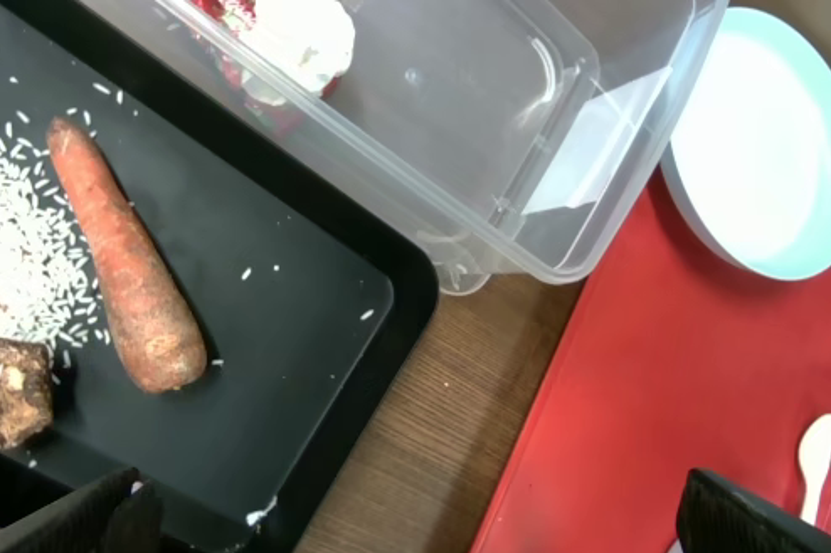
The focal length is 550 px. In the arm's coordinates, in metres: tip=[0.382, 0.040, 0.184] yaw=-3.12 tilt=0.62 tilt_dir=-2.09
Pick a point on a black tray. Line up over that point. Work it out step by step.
Black tray: at (300, 419)
Going straight down, the gripper lands at: (283, 392)
Gap right in the picture ≈ 0.009 m
Gap up in the picture ≈ -0.013 m
Picture right, in the arm's axes = (cos(yaw), sin(yaw)) = (cos(-3.12), sin(-3.12)) = (-1.000, -0.022)
Picture up, in the arm's axes = (-sin(yaw), cos(yaw)) = (0.022, -1.000)
Move = gap right × picture right + gap up × picture up = 0.009 × (-1.000, -0.022) + (-0.013) × (0.022, -1.000) = (-0.009, 0.013) m
Goal = tip + move = (0.382, 0.040) + (-0.009, 0.013) = (0.373, 0.053) m
Distance to move = √((-0.009)² + 0.013²) = 0.016 m
Lined up before the move (within 0.02 m)? 0.016 < 0.02, so yes
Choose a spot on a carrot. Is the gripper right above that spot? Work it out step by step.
Carrot: at (123, 276)
Going straight down, the gripper lands at: (283, 392)
Gap right in the picture ≈ -0.071 m
Gap up in the picture ≈ 0.054 m
Picture right, in the arm's axes = (cos(yaw), sin(yaw)) = (cos(-3.12), sin(-3.12)) = (-1.000, -0.022)
Picture up, in the arm's axes = (-sin(yaw), cos(yaw)) = (0.022, -1.000)
Move = gap right × picture right + gap up × picture up = -0.071 × (-1.000, -0.022) + 0.054 × (0.022, -1.000) = (0.072, -0.052) m
Goal = tip + move = (0.382, 0.040) + (0.072, -0.052) = (0.454, -0.012) m
Distance to move = √(0.072² + (-0.052)²) = 0.089 m
Lined up (within 0.02 m)? 0.089 ≥ 0.02, so no
